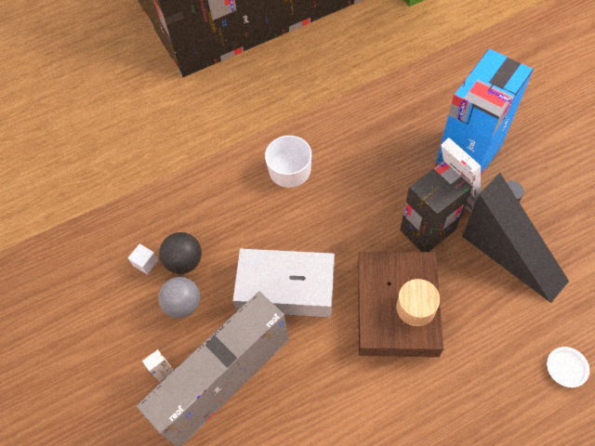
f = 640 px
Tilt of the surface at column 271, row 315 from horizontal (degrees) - 0 deg
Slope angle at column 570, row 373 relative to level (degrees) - 0 deg
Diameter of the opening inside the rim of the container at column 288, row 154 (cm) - 6 centimetres
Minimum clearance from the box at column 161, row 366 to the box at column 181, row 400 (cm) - 3 centimetres
